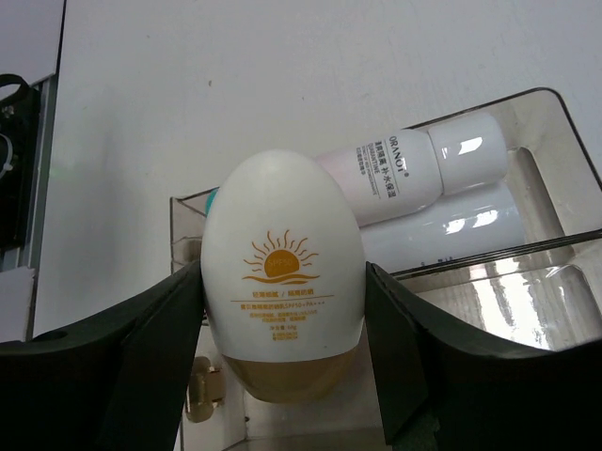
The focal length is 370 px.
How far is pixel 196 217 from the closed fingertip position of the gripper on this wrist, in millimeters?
125

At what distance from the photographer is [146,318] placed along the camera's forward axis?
0.299 ft

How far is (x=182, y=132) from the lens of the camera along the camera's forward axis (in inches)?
13.53

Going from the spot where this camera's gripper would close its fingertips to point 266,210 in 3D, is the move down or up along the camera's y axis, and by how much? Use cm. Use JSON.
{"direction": "up", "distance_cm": 2.3}

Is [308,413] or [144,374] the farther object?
[308,413]

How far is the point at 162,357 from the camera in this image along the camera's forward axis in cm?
10.0

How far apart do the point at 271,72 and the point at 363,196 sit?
7.66 inches

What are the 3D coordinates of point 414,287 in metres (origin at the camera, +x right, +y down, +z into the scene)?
(0.066, 0.033, 0.215)

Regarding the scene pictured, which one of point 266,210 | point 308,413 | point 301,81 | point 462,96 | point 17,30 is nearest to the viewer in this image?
point 266,210

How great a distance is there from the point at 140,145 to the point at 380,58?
237 mm

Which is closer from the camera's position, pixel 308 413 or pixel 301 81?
pixel 308 413

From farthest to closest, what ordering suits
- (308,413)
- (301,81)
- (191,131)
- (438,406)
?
(191,131) → (301,81) → (308,413) → (438,406)

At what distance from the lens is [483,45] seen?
0.854 ft

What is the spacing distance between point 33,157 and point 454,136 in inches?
17.63

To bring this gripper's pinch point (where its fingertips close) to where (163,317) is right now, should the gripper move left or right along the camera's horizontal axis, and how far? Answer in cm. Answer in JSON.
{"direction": "left", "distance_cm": 3.2}

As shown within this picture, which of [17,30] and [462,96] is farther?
[17,30]

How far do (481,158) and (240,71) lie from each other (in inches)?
9.62

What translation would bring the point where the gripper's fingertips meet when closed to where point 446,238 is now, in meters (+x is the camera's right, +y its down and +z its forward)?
(0.082, -0.013, 0.042)

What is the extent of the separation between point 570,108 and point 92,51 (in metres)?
0.482

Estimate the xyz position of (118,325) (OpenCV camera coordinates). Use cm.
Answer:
(-4.2, 2.2, 8.4)

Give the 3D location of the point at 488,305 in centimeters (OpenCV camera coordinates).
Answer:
(11.0, 4.4, 21.5)

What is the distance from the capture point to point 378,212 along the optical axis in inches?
7.46

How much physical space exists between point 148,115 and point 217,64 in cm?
8.7

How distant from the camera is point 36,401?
0.055m

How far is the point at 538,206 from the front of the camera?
22.0 centimetres

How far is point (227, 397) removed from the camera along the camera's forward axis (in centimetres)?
24.1

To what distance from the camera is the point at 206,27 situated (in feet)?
1.213
